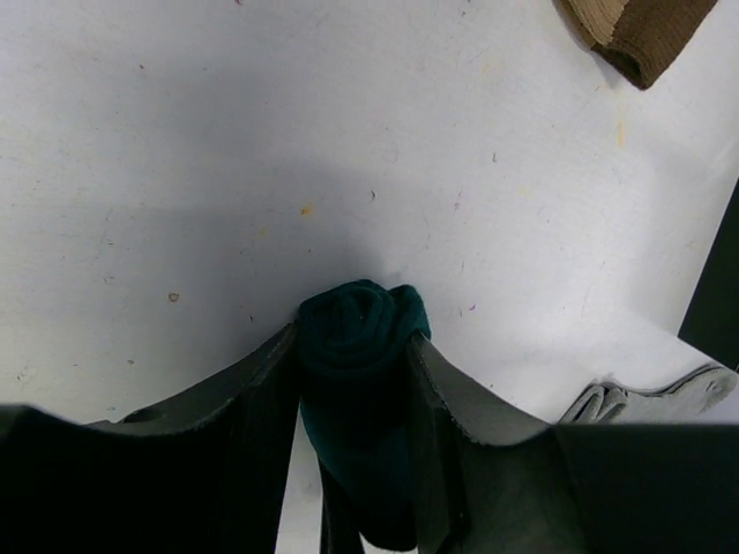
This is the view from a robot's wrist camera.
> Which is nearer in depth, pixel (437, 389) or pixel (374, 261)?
pixel (437, 389)
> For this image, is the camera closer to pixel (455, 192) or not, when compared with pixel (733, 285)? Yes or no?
yes
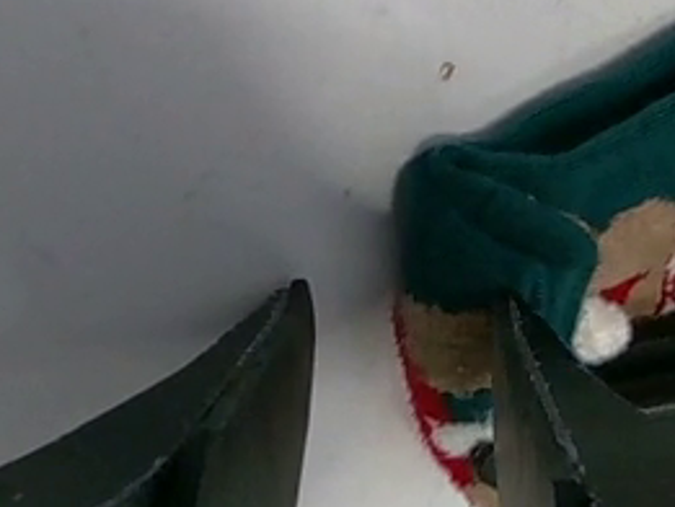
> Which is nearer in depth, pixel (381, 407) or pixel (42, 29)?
pixel (42, 29)
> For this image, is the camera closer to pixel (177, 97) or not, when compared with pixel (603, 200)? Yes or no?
yes
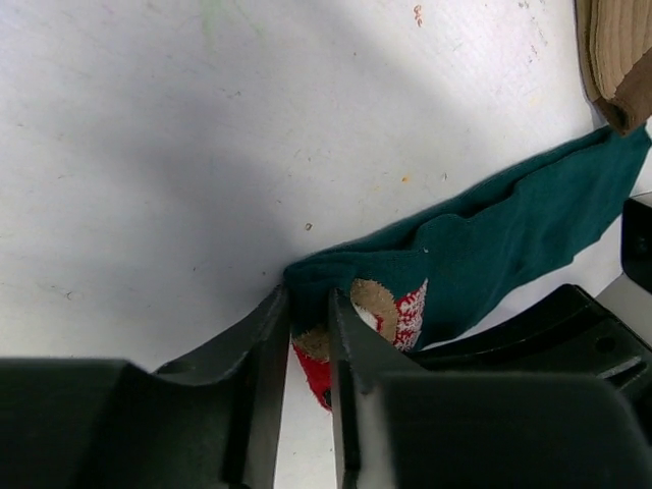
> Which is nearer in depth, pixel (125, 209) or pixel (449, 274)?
pixel (125, 209)
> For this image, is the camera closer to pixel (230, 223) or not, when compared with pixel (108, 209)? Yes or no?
no
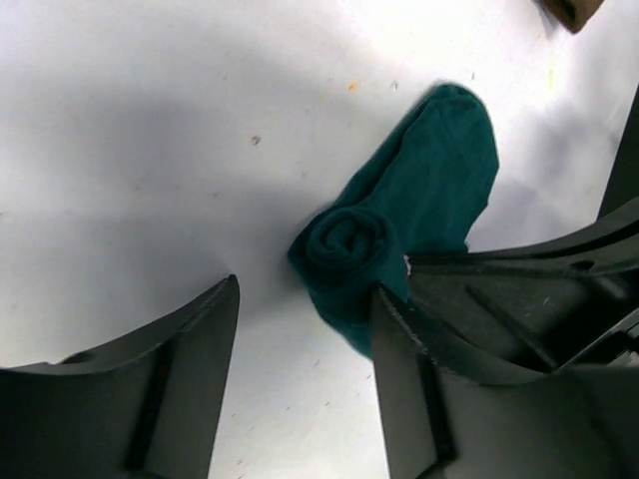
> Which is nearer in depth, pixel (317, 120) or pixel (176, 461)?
pixel (176, 461)
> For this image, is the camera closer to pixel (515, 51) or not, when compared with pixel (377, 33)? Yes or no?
no
